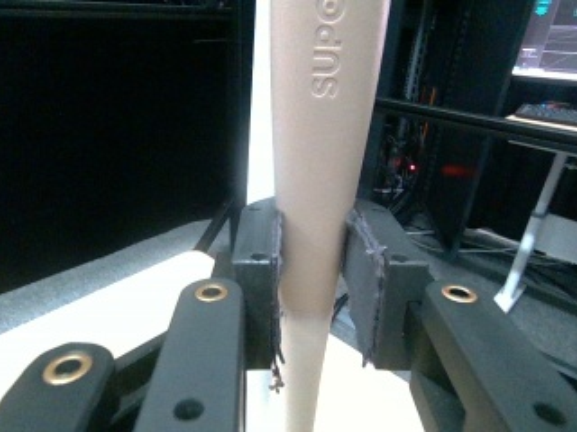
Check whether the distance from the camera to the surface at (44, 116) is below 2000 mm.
yes

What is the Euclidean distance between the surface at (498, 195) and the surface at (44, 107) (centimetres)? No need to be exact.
175 cm

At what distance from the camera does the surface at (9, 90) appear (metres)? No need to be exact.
0.97 m

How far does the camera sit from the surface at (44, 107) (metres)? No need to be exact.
1.04 m

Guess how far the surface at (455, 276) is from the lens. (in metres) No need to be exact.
1.59 m

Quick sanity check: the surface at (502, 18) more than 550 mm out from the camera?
yes

